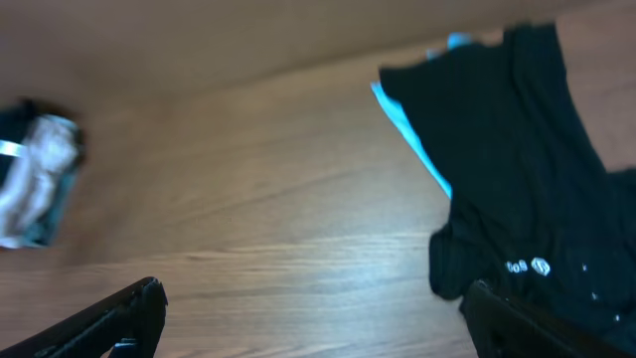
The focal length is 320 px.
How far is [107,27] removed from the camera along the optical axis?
1.813 ft

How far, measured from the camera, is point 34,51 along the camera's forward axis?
1.924ft

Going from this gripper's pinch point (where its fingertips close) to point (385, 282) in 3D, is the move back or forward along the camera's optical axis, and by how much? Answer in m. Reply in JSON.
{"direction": "forward", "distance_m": 0.413}

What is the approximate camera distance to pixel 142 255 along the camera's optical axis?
24.62 inches

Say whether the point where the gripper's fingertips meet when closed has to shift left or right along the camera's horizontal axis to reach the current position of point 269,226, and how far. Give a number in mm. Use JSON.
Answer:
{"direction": "left", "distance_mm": 82}

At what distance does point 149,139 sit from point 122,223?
194 millimetres

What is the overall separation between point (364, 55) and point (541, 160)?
38.4 centimetres

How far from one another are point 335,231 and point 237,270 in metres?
0.189

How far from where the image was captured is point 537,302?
16.97 inches

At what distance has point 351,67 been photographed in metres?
0.674

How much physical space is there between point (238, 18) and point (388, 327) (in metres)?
0.571

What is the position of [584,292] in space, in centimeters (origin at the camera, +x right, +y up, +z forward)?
(35.6, -15.2, 42.1)

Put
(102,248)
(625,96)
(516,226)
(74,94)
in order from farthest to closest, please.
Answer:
(74,94) > (102,248) > (625,96) > (516,226)

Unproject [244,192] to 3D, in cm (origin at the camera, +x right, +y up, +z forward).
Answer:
(-13.6, -2.8, 62.4)

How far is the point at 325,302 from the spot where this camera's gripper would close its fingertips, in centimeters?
45.5

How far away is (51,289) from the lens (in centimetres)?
64.4

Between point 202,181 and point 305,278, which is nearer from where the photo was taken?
point 305,278

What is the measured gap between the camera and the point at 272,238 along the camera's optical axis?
0.577 metres

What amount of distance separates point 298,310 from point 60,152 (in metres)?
0.614

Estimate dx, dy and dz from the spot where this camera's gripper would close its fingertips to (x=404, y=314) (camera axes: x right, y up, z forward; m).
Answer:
(0.136, -0.172, 0.390)

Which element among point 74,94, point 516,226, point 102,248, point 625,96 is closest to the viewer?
point 516,226

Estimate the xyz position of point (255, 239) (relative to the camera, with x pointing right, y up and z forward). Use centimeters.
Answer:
(-10.7, -11.1, 58.4)

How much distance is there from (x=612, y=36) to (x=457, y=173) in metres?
0.387

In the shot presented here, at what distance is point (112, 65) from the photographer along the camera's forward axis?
25.18 inches

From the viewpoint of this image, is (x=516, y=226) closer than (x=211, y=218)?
Yes

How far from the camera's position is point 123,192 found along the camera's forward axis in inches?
27.27

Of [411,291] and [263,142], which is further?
[263,142]
